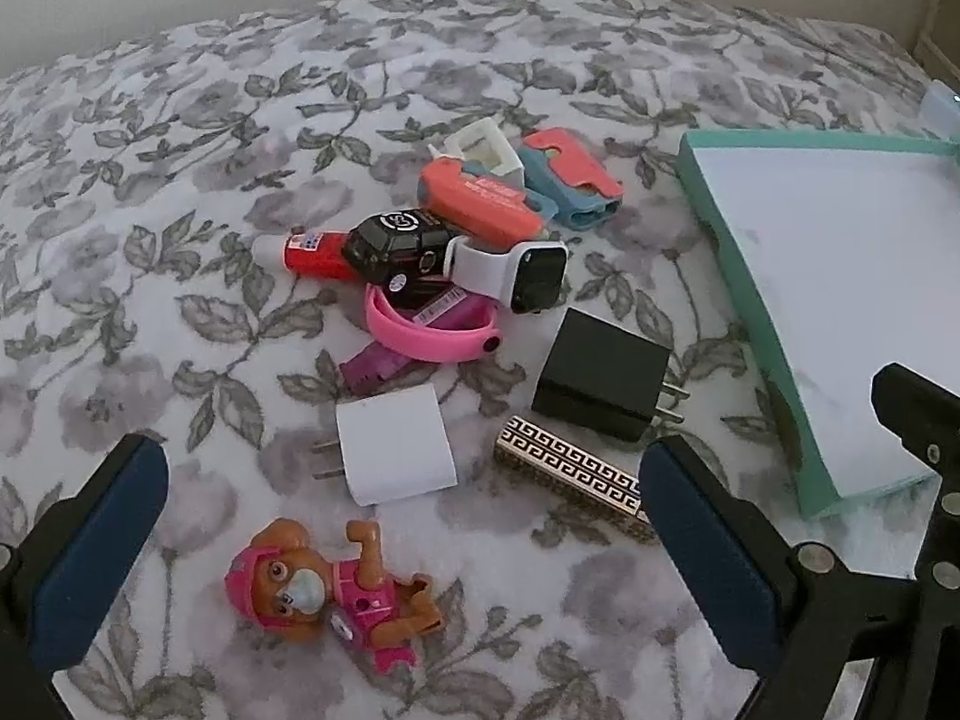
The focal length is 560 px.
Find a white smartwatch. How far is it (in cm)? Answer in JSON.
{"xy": [521, 277], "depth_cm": 24.6}
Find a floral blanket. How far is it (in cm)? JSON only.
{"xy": [58, 285], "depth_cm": 33.4}
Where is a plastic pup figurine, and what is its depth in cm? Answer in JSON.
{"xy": [279, 579], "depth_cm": 17.7}
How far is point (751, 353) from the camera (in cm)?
23.8
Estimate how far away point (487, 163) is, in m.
0.313
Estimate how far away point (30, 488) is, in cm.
23.8
